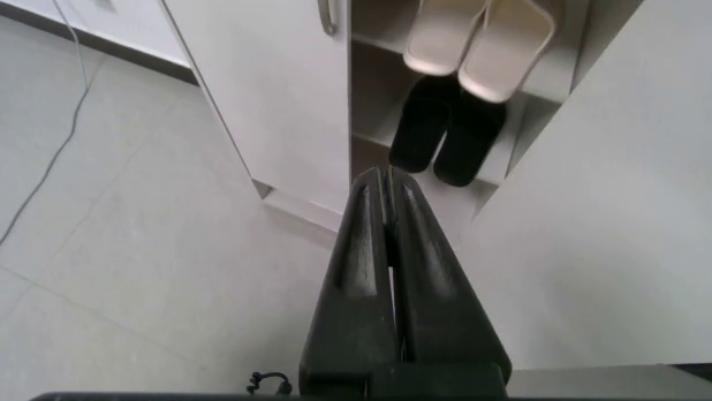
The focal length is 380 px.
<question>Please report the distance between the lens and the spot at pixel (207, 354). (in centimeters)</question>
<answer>I'd say 92.4 cm.</answer>
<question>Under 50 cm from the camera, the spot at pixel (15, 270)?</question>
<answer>no</answer>
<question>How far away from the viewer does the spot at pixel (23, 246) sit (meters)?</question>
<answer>I'd say 1.040 m.</answer>
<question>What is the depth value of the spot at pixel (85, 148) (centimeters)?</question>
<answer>Estimated at 115.4 cm.</answer>
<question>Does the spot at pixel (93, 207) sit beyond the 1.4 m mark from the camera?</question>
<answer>no</answer>
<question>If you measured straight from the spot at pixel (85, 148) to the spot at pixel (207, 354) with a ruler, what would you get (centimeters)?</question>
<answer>It comes to 75.6 cm.</answer>
